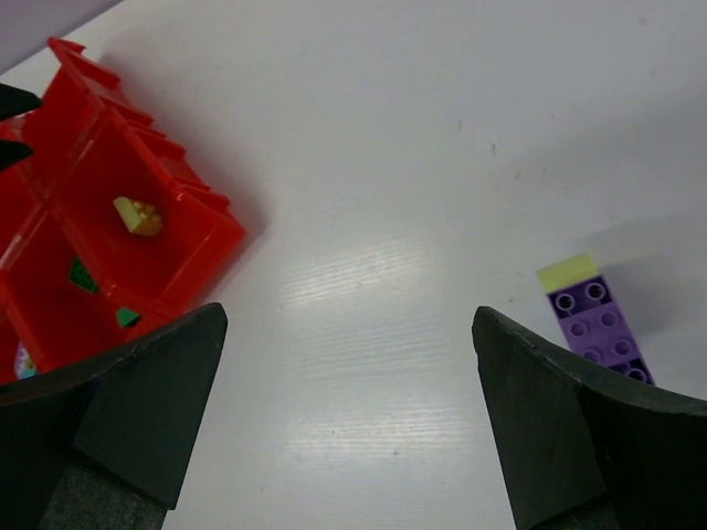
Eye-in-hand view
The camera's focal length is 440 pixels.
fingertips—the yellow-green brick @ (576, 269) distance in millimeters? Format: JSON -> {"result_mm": 177}
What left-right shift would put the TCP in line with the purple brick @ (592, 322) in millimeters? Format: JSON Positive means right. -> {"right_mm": 130}
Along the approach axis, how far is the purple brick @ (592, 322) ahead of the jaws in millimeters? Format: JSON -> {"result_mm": 44}
